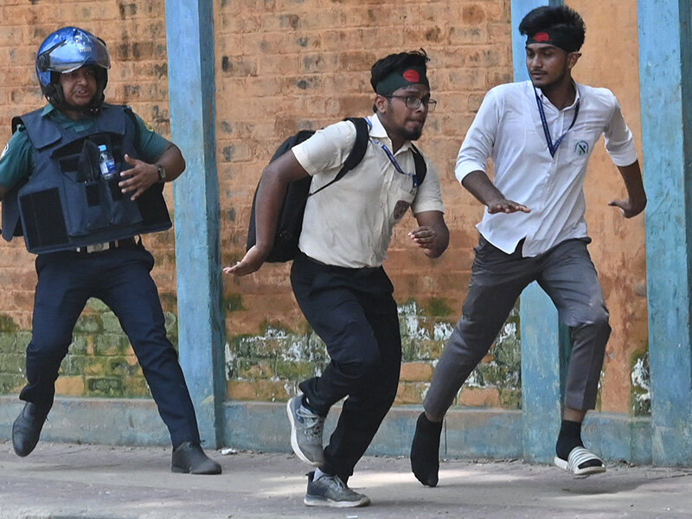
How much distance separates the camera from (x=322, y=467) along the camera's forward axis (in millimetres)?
12031

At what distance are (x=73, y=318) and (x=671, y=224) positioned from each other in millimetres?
2687

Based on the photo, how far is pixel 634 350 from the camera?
13918mm

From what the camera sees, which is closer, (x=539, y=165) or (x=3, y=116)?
(x=539, y=165)

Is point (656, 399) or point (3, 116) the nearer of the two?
point (656, 399)

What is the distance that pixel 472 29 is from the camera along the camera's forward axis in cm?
1438

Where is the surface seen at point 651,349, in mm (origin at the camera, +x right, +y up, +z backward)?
(1326, -388, -13615)

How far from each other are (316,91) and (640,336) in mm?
2182

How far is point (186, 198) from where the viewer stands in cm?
1545

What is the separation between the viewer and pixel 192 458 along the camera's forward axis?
45.4 feet

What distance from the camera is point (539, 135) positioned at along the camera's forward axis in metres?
12.1

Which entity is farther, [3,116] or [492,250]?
[3,116]

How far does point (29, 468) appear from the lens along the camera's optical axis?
14.6 m

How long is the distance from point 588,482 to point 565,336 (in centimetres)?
116

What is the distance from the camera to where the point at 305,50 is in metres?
15.1

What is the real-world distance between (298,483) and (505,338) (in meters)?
1.57

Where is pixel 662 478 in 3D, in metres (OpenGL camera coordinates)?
(1.32, -0.91, -13.09)

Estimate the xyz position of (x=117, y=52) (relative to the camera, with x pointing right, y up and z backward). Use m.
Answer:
(-1.16, 1.05, -15.89)

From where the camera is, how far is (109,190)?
44.7ft

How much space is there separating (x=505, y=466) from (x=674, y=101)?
1877 mm

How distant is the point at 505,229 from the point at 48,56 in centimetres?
249
